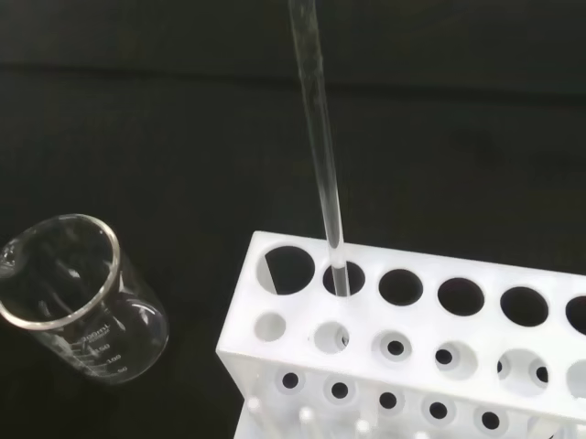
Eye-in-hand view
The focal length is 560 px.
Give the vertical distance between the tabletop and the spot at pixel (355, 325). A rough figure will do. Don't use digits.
Eighty-seven millimetres.

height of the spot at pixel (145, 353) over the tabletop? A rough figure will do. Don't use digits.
Eighteen millimetres.

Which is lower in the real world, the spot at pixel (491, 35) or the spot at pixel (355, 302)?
The spot at pixel (491, 35).

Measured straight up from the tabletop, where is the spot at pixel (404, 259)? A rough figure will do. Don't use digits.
Eighty-seven millimetres.

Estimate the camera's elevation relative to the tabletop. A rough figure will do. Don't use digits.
Three hundred thirty-seven millimetres.

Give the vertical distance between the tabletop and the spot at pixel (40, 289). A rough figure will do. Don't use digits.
Sixty-six millimetres.

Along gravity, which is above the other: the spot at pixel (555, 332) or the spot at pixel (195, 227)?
The spot at pixel (555, 332).

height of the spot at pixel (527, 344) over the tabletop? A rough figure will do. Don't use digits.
Eighty-eight millimetres.

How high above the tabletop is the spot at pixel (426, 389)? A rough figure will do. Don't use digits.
Eighty-seven millimetres.

